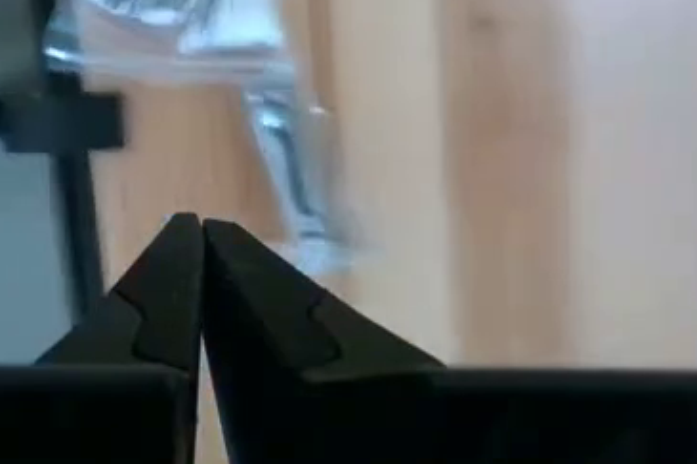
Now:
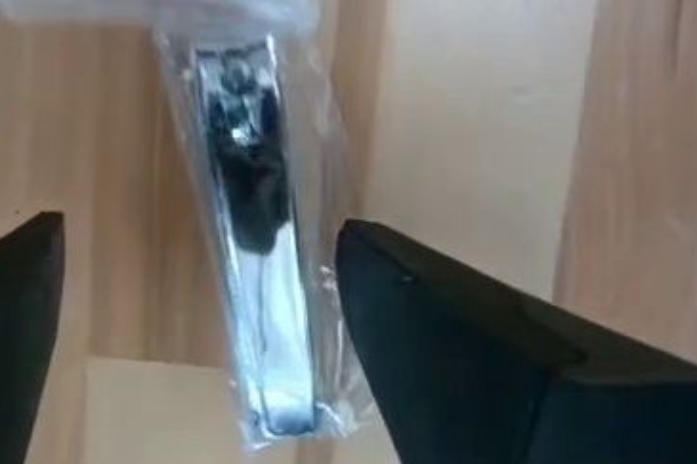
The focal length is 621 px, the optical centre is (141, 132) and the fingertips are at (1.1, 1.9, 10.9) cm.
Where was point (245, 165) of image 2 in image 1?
[281, 131]
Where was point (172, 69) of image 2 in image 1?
[242, 98]
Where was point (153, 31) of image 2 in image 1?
[230, 84]
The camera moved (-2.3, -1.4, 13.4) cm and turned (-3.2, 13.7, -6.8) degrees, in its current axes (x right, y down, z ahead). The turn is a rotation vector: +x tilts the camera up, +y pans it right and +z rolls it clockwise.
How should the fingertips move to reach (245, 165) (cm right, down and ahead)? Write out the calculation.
Same point in image 1: (281, 131)
Lens distortion: small
Without the rotation = (281, 131) rotated by (3.2, -13.7, 6.8) degrees = (132, 104)
Shift in x = 132 − 245 = -113 px
Pixels from centre = 132 − 141 = -9 px
Depth = (focal length × move right − pixels from centre × move ahead) / shift = (621 × (-2.3) − (-9) × 13.4) / (-113) = (-1428.3 − (-120.6)) / (-113) = -1307.7 / (-113) = 11.6 cm
Right of the camera = (x − centre x) × depth / focal length = (245 − 141) × 11.6 / 621 = 1.9 cm
Down from the camera = (y − centre y) × depth / focal length = (165 − 132) × 11.6 / 621 = 0.6 cm
From the fingertips = (right, down, depth) − fingertips = (1.9, 0.6, 11.6) − (1.1, 1.9, 10.9) = (0.8, -1.3, 0.7) cm
Between the fingers? maybe
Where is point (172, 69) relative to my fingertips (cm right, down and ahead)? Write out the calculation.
Same point in image 1: (242, 98)
Lens distortion: small
Without the rotation = (242, 98) rotated by (3.2, -13.7, 6.8) degrees = (98, 67)
Shift in x = 98 − 172 = -74 px
Pixels from centre = 98 − 141 = -43 px
Depth = (focal length × move right − pixels from centre × move ahead) / shift = (621 × (-2.3) − (-43) × 13.4) / (-74) = (-1428.3 − (-576.2)) / (-74) = -852.1 / (-74) = 11.5 cm
Right of the camera = (x − centre x) × depth / focal length = (172 − 141) × 11.5 / 621 = 0.6 cm
Down from the camera = (y − centre y) × depth / focal length = (69 − 132) × 11.5 / 621 = -1.2 cm
From the fingertips = (right, down, depth) − fingertips = (0.6, -1.2, 11.5) − (1.1, 1.9, 10.9) = (-0.5, -3.1, 0.6) cm
Between the fingers? no
